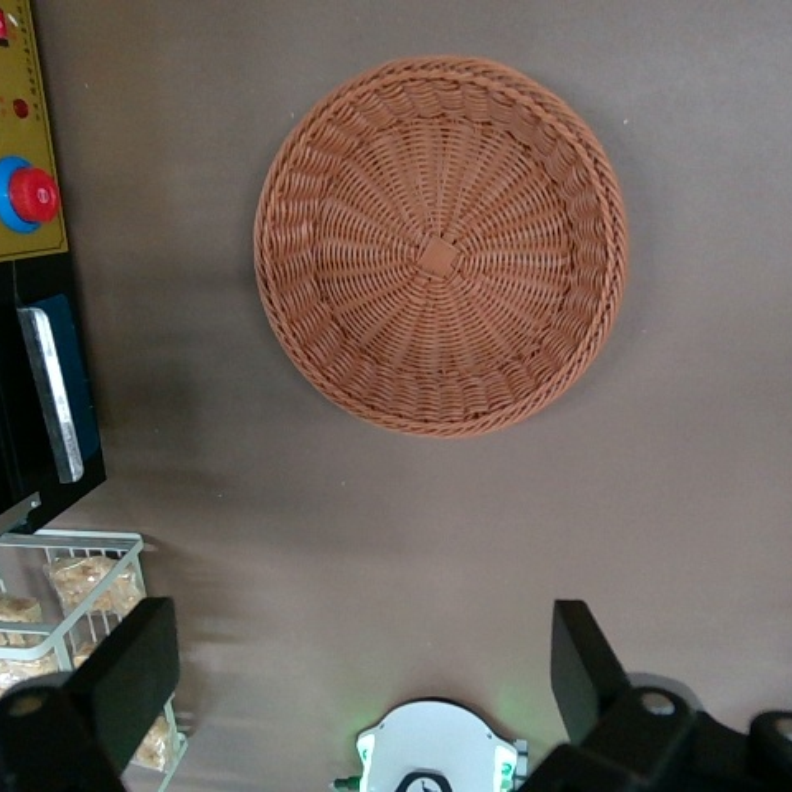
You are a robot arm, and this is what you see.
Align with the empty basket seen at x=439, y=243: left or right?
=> right
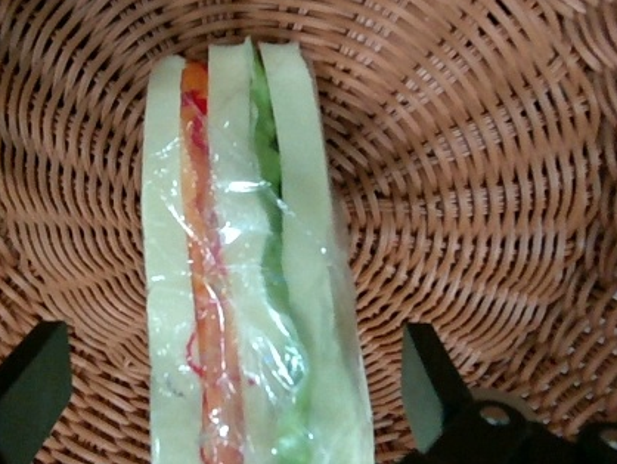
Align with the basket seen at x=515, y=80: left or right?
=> right
